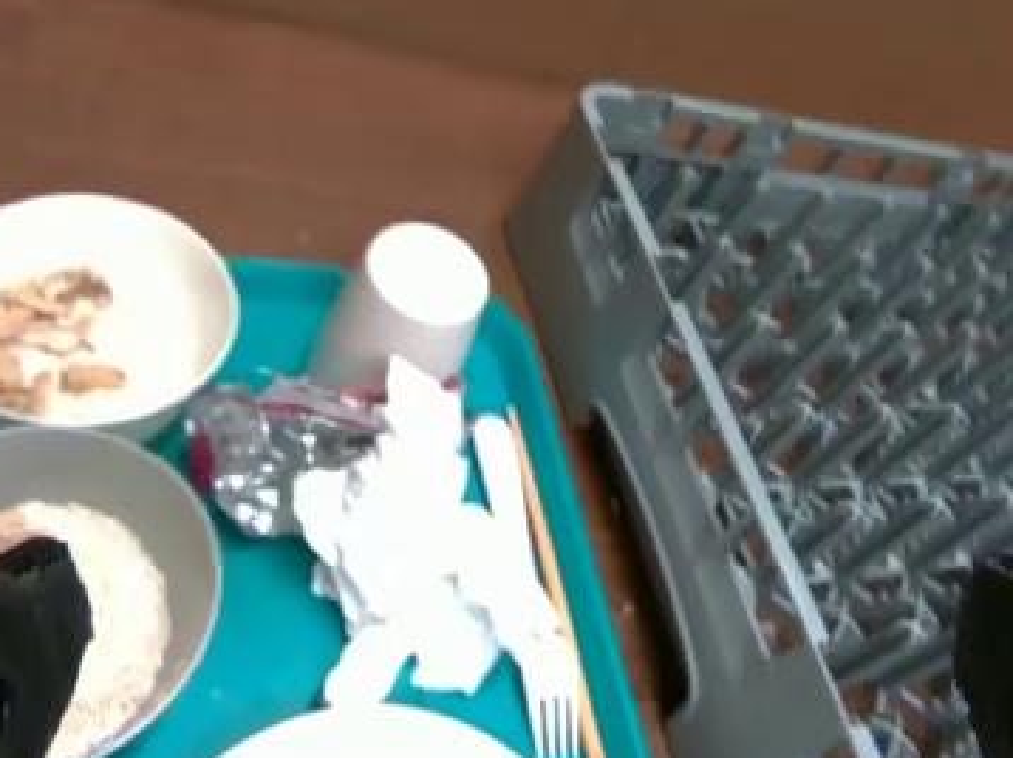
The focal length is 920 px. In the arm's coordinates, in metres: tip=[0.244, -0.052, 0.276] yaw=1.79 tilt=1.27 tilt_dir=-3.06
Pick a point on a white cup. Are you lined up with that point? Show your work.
White cup: pixel (417, 289)
Going straight down, the gripper lands: below the picture
Gap right in the picture ≈ 0.036 m
Gap up in the picture ≈ 0.231 m
Picture right, in the arm's axes = (cos(yaw), sin(yaw)) = (cos(1.79), sin(1.79)) = (-0.217, 0.976)
Picture up, in the arm's axes = (-sin(yaw), cos(yaw)) = (-0.976, -0.217)
Move = gap right × picture right + gap up × picture up = 0.036 × (-0.217, 0.976) + 0.231 × (-0.976, -0.217) = (-0.233, -0.015) m
New position = tip + move = (0.244, -0.052) + (-0.233, -0.015) = (0.011, -0.067) m
Length of the move = √((-0.233)² + (-0.015)²) = 0.233 m
Lined up (within 0.02 m)? 0.233 ≥ 0.02, so no
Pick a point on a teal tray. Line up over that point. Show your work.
Teal tray: pixel (253, 685)
Going straight down, the gripper lands: below the picture
Gap right in the picture ≈ 0.010 m
Gap up in the picture ≈ 0.088 m
Picture right, in the arm's axes = (cos(yaw), sin(yaw)) = (cos(1.79), sin(1.79)) = (-0.217, 0.976)
Picture up, in the arm's axes = (-sin(yaw), cos(yaw)) = (-0.976, -0.217)
Move = gap right × picture right + gap up × picture up = 0.010 × (-0.217, 0.976) + 0.088 × (-0.976, -0.217) = (-0.088, -0.009) m
New position = tip + move = (0.244, -0.052) + (-0.088, -0.009) = (0.156, -0.061) m
Length of the move = √((-0.088)² + (-0.009)²) = 0.088 m
Lined up already (within 0.02 m)? 0.088 ≥ 0.02, so no
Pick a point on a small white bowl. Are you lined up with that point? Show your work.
Small white bowl: pixel (32, 236)
Going straight down, the gripper lands: below the picture
Gap right in the picture ≈ -0.126 m
Gap up in the picture ≈ 0.248 m
Picture right, in the arm's axes = (cos(yaw), sin(yaw)) = (cos(1.79), sin(1.79)) = (-0.217, 0.976)
Picture up, in the arm's axes = (-sin(yaw), cos(yaw)) = (-0.976, -0.217)
Move = gap right × picture right + gap up × picture up = -0.126 × (-0.217, 0.976) + 0.248 × (-0.976, -0.217) = (-0.215, -0.177) m
New position = tip + move = (0.244, -0.052) + (-0.215, -0.177) = (0.029, -0.229) m
Length of the move = √((-0.215)² + (-0.177)²) = 0.278 m
Lined up (within 0.02 m)? 0.278 ≥ 0.02, so no
